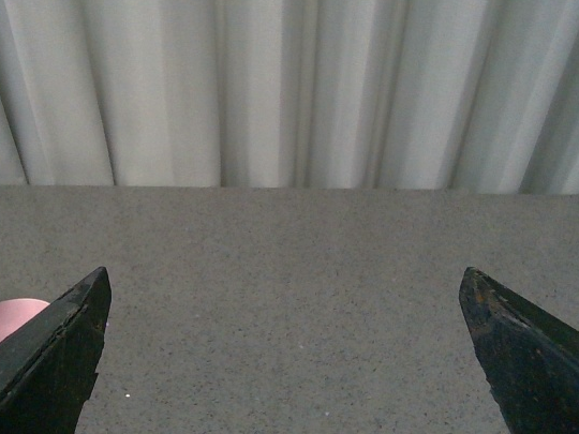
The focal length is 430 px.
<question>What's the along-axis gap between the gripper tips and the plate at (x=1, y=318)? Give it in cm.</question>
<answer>Approximately 21.7 centimeters.</answer>
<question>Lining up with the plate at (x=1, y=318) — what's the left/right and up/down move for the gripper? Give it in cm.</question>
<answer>24.6 centimeters left, 25.6 centimeters down.</answer>
